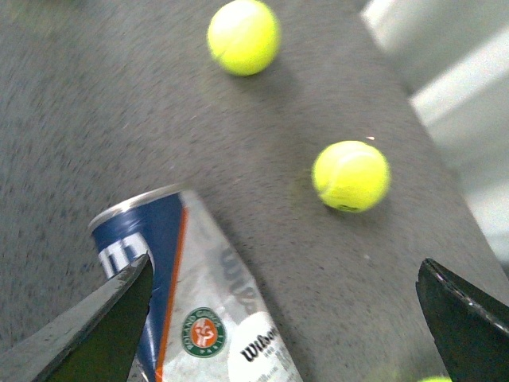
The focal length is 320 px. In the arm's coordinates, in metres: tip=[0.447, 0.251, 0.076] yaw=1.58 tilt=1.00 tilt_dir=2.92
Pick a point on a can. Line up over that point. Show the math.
Can: pixel (211, 330)
Going straight down, the gripper lands at: (208, 301)
Error right in the image ≈ 0.004 m
Error up in the image ≈ -0.017 m
Image right, in the arm's axes = (cos(yaw), sin(yaw)) = (cos(1.58), sin(1.58)) = (-0.009, 1.000)
Image up, in the arm's axes = (-sin(yaw), cos(yaw)) = (-1.000, -0.009)
Move = error right × image right + error up × image up = 0.004 × (-0.009, 1.000) + (-0.017) × (-1.000, -0.009) = (0.017, 0.004) m
Goal = tip + move = (0.447, 0.251) + (0.017, 0.004) = (0.464, 0.255) m
Distance to move = √(0.017² + 0.004²) = 0.017 m
Already lined up (within 0.02 m)? 0.017 < 0.02, so yes
